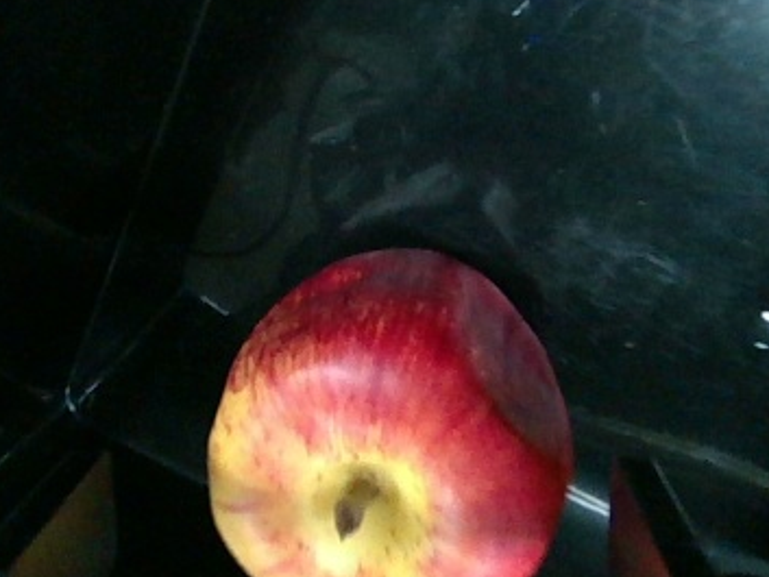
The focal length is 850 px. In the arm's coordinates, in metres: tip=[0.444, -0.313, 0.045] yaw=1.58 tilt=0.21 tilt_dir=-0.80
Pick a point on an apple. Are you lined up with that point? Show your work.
Apple: at (391, 440)
Where the gripper would land: (361, 502)
Error right in the image ≈ 0.010 m
Error up in the image ≈ 0.023 m
Image right, in the arm's axes = (cos(yaw), sin(yaw)) = (cos(1.58), sin(1.58)) = (-0.009, 1.000)
Image up, in the arm's axes = (-sin(yaw), cos(yaw)) = (-1.000, -0.009)
Move = error right * image right + error up * image up = 0.010 * (-0.009, 1.000) + 0.023 * (-1.000, -0.009) = (-0.023, 0.010) m
Goal = tip + move = (0.444, -0.313) + (-0.023, 0.010) = (0.421, -0.303) m
Length of the move = sqrt((-0.023)^2 + 0.010^2) = 0.025 m
Lined up (within 0.02 m)? 0.025 >= 0.02, so no
